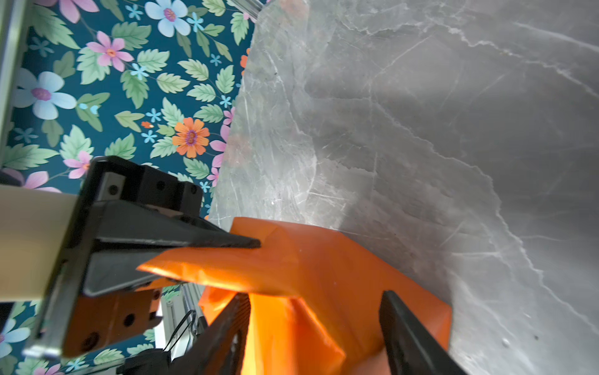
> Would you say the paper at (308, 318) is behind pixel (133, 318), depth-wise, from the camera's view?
No.
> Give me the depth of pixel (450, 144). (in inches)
I'd estimate 7 inches.
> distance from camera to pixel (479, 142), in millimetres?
Depth: 166 millimetres.
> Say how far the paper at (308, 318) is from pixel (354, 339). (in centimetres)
Approximately 2 centimetres.
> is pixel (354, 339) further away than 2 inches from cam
Yes.
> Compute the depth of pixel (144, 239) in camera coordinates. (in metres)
0.11 metres or so.
